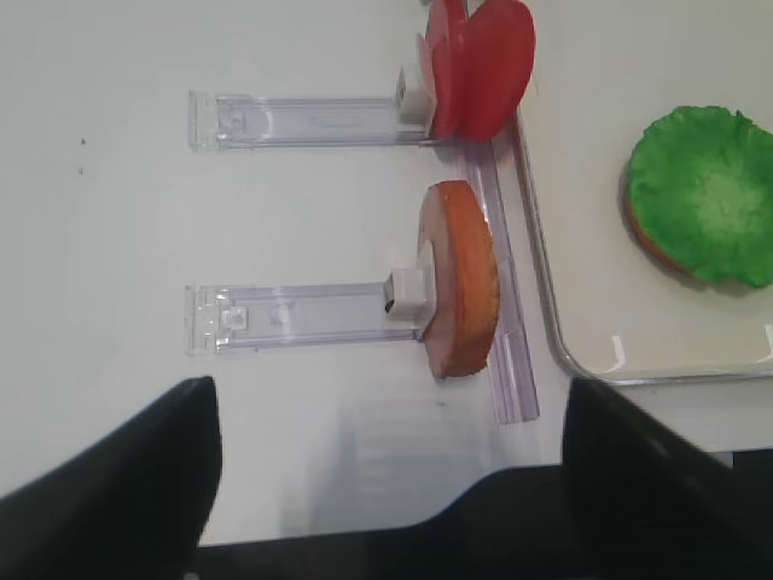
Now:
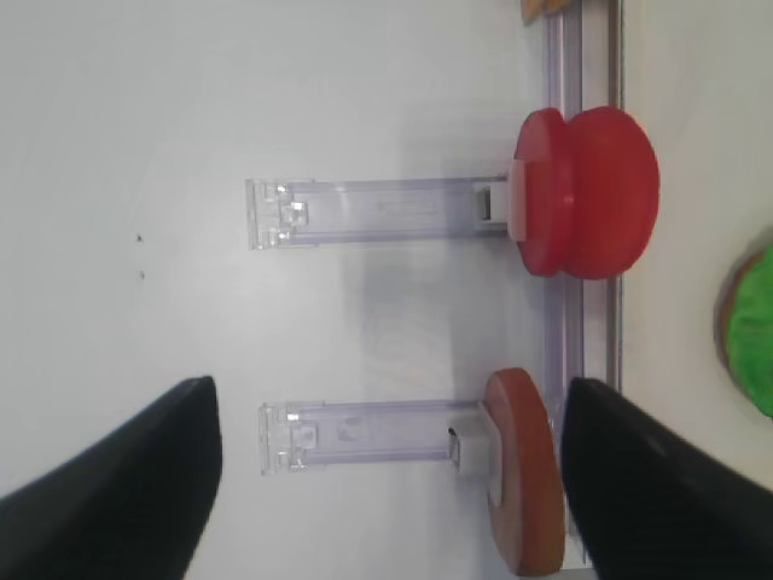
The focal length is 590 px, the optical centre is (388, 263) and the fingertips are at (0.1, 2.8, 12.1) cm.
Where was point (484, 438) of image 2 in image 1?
[418, 268]
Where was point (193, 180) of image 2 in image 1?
[140, 92]
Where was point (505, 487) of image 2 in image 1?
[439, 293]
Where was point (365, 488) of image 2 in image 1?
[299, 374]
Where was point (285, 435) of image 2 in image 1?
[213, 317]
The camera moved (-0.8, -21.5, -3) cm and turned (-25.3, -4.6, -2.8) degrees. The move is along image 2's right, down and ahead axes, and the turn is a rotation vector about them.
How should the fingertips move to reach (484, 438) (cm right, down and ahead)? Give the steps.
Match in image 1: (418, 268)
Lens distortion: small
Corrected for the turn = (418, 268) rotated by (25.3, 4.6, 2.8) degrees = (479, -8)
Disparity in y = -8 - 438 = -446 px
Pixels from centre = -8 - 263 = -271 px
Depth = (focal length * move down - pixels from centre * move ahead) / disparity = (590 * (-21.5) - (-271) * (-3)) / (-446) = (-12685 - 813) / (-446) = -13498 / (-446) = 30.3 cm
Right of the camera = (x - centre x) * depth / focal length = (484 - 388) * 30.3 / 590 = 4.9 cm
Down from the camera = (y - centre y) * depth / focal length = (438 - 263) * 30.3 / 590 = 9.0 cm
Offset = (right, down, depth) - fingertips = (4.9, 9.0, 30.3) - (0.1, 2.8, 12.1) = (4.8, 6.2, 18.2) cm
Between the fingers? no
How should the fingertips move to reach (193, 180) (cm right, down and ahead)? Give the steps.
Match in image 1: (140, 92)
Lens distortion: small
Corrected for the turn = (140, 92) rotated by (25.3, 4.6, 2.8) degrees = (152, -260)
Disparity in y = -260 - 180 = -440 px
Pixels from centre = -260 - 263 = -523 px
Depth = (focal length * move down - pixels from centre * move ahead) / disparity = (590 * (-21.5) - (-523) * (-3)) / (-440) = (-12685 - 1569) / (-440) = -14254 / (-440) = 32.4 cm
Right of the camera ~ -10.6 cm
Down from the camera ~ -4.5 cm
Offset = (right, down, depth) - fingertips = (-10.6, -4.5, 32.4) - (0.1, 2.8, 12.1) = (-10.7, -7.3, 20.3) cm
Between the fingers? no
